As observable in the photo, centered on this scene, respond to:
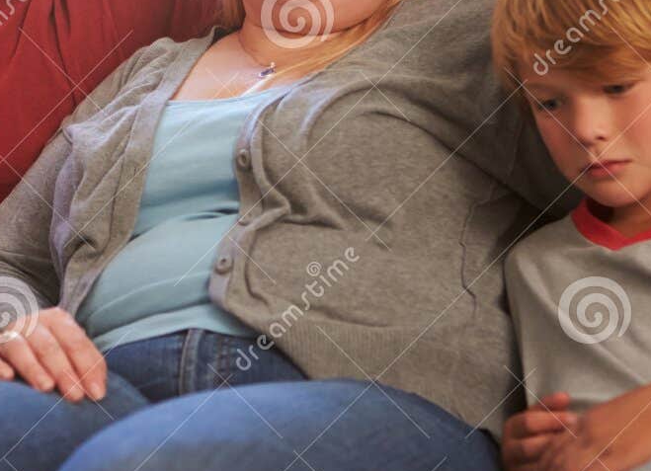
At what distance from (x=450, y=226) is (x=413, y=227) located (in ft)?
0.13

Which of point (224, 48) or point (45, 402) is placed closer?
point (45, 402)

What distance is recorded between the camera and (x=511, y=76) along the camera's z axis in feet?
4.29

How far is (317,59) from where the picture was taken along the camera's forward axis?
144 cm

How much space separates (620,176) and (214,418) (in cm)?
41

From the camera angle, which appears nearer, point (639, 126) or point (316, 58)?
point (639, 126)

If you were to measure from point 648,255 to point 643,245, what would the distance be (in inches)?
0.5

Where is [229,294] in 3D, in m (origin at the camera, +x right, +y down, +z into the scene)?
(-0.09, 0.05, 1.27)

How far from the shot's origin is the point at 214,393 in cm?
117

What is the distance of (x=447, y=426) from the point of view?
1214 millimetres

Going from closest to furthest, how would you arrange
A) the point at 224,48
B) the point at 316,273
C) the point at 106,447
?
the point at 106,447
the point at 316,273
the point at 224,48

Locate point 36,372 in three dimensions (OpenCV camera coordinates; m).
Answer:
(-0.27, 0.13, 1.26)

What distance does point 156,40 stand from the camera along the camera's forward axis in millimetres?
1603

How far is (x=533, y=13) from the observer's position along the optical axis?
127 centimetres

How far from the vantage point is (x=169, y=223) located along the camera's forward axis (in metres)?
1.39

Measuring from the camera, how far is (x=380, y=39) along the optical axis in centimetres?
143

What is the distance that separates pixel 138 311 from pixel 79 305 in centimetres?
7

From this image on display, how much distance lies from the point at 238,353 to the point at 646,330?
353 mm

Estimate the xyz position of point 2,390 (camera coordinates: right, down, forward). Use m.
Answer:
(-0.29, 0.14, 1.21)

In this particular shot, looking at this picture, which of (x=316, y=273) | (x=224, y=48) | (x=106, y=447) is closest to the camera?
(x=106, y=447)

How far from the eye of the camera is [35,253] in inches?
57.9

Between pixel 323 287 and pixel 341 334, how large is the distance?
0.05 metres

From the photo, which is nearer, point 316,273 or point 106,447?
point 106,447
